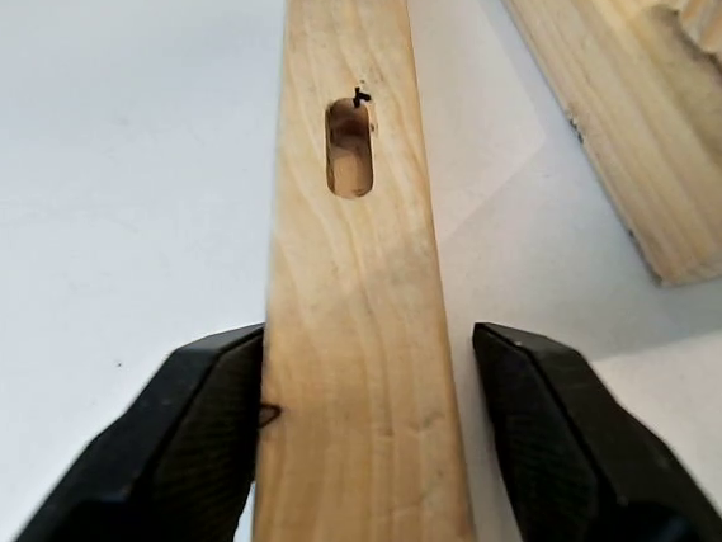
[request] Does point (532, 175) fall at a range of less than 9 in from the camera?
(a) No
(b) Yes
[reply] (b)
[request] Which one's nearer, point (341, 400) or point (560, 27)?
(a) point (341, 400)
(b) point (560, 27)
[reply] (a)
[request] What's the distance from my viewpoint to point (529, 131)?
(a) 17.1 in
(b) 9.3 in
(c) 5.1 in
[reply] (c)
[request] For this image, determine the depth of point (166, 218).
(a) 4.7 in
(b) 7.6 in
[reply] (a)
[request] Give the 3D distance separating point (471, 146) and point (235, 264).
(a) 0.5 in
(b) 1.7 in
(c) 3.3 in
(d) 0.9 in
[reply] (c)
